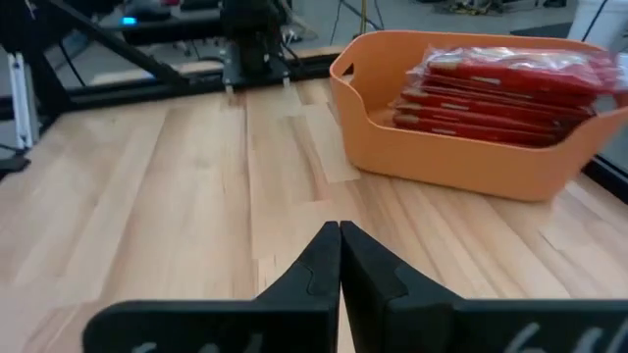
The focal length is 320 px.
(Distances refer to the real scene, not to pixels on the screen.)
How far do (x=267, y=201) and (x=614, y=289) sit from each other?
325 mm

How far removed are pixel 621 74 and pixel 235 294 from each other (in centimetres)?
39.6

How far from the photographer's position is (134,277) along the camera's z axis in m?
0.293

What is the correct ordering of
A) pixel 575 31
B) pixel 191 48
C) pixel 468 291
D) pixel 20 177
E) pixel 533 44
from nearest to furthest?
pixel 468 291
pixel 533 44
pixel 20 177
pixel 191 48
pixel 575 31

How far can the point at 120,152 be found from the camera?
45.4 cm

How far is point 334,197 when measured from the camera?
36.1 centimetres

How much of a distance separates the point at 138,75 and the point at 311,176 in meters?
0.472

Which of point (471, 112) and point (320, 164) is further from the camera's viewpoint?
point (320, 164)

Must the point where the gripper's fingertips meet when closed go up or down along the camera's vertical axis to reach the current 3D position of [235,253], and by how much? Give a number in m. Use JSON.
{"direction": "down", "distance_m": 0.055}

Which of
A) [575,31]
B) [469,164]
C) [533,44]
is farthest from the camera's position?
[575,31]

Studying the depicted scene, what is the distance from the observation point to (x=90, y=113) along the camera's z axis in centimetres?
55.0

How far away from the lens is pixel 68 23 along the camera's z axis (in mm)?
494

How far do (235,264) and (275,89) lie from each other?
14.84 inches

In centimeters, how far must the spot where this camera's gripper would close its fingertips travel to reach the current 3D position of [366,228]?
22.1

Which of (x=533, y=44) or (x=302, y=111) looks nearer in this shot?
(x=533, y=44)

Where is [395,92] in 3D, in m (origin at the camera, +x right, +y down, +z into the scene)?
(0.120, -0.122, 0.452)

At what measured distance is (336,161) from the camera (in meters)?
0.412

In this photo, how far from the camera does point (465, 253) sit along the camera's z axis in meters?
0.295

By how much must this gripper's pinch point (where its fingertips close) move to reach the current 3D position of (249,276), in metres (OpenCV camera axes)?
(-0.067, 0.071, 0.180)

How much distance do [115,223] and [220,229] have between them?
0.400ft

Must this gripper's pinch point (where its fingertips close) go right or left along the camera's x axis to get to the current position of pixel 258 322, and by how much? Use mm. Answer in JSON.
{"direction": "left", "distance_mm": 16}

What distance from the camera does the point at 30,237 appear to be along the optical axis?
33.8cm

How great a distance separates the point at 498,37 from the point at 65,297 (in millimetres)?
533

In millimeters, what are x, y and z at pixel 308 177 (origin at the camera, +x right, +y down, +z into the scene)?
(-4, 0, 389)

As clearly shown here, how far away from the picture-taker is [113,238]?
0.331 m

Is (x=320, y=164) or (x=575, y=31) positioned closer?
(x=320, y=164)

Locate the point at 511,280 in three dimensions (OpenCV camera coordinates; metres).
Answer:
(0.172, 0.089, 0.271)
